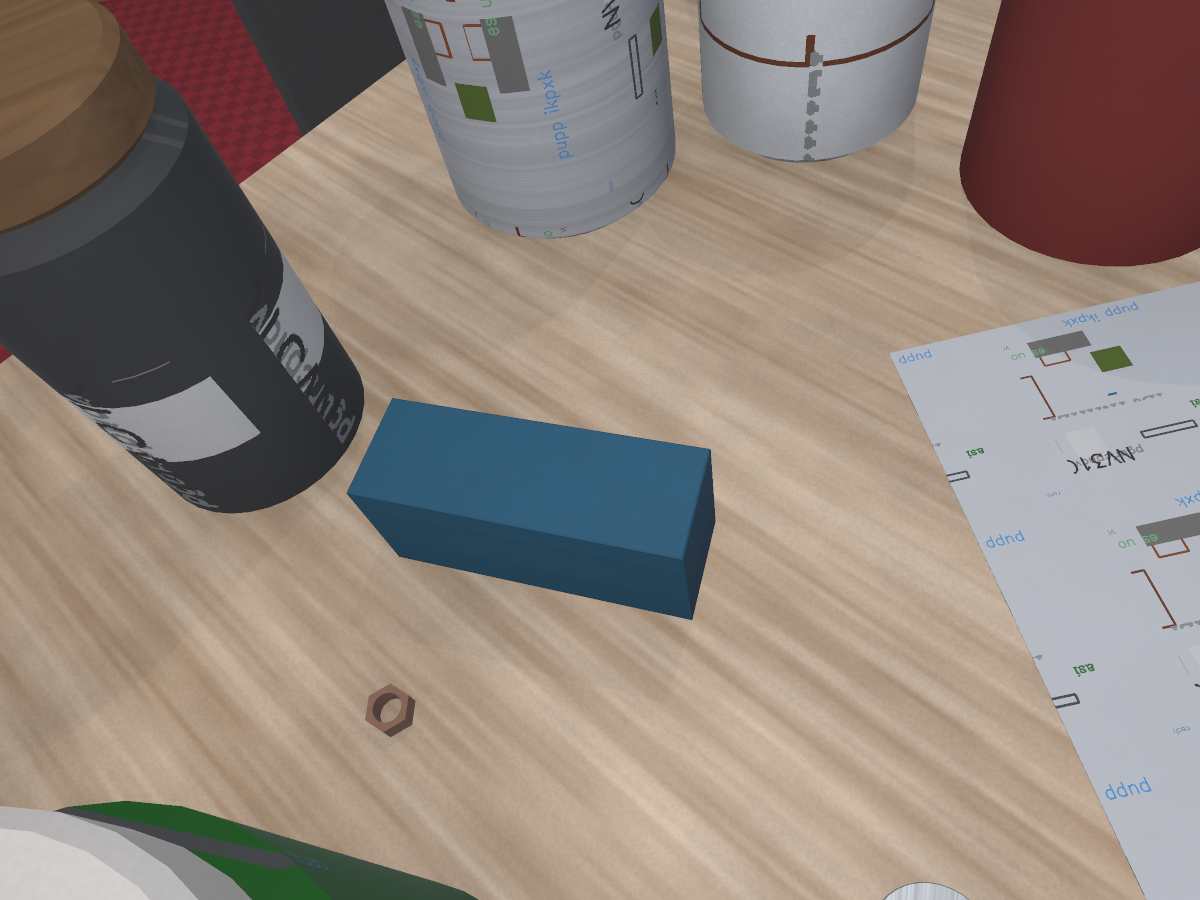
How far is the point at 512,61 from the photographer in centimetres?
21.3

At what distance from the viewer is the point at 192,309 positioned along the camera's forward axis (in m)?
0.173

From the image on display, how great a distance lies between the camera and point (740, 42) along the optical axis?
9.54 inches

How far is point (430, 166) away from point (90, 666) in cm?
19.2

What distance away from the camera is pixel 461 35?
209 millimetres

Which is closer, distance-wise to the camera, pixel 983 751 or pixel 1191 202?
pixel 983 751

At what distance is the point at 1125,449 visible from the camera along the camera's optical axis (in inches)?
8.06

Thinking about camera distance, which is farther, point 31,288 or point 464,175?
point 464,175

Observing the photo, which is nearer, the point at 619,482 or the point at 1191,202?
the point at 619,482

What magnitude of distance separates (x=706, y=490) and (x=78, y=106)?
0.137m

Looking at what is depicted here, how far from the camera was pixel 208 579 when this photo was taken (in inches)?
8.82

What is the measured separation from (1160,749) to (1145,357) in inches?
3.97

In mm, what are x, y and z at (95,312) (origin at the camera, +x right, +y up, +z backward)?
(-97, 26, -161)

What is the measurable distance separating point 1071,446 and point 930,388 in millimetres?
36

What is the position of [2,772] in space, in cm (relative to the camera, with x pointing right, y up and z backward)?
(-14.5, -7.8, -20.4)

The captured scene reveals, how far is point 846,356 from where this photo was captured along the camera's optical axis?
232 millimetres

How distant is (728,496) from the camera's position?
0.703 ft

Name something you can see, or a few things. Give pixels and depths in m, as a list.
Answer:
- nut (379, 703): 0.196 m
